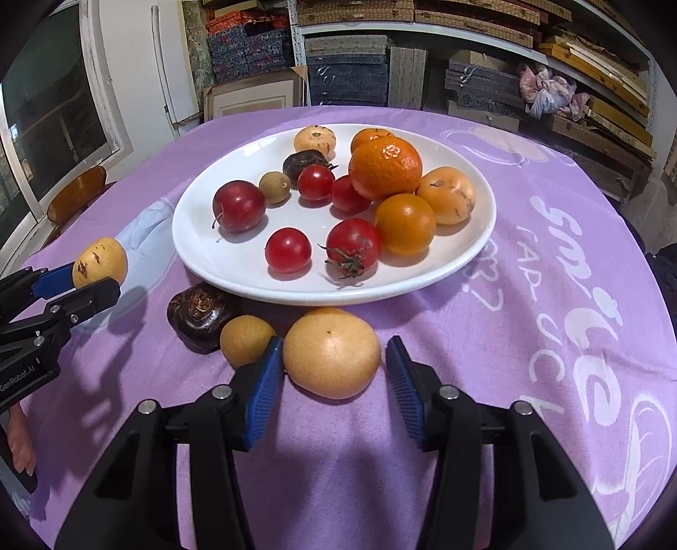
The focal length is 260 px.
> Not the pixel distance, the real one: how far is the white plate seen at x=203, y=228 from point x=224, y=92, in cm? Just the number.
143.9
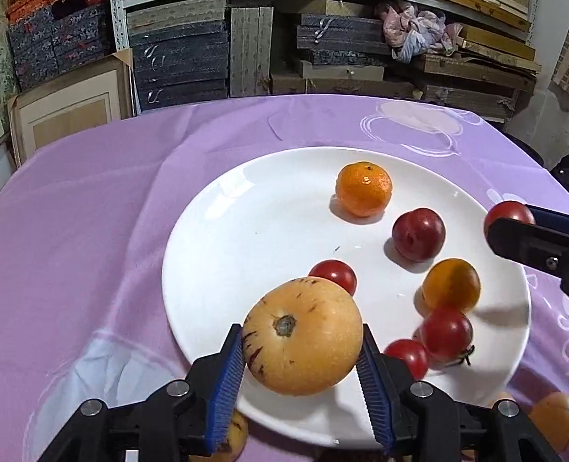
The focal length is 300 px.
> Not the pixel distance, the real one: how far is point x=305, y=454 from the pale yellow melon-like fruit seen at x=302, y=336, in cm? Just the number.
9.1
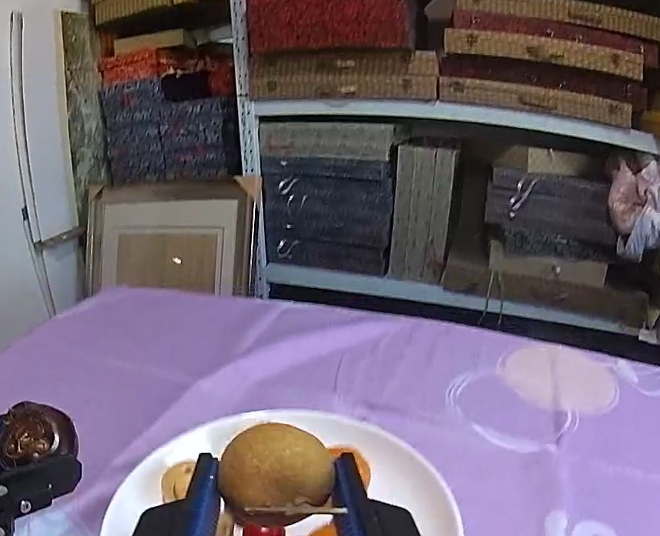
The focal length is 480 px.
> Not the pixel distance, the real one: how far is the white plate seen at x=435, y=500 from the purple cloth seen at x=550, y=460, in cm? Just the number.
15.2
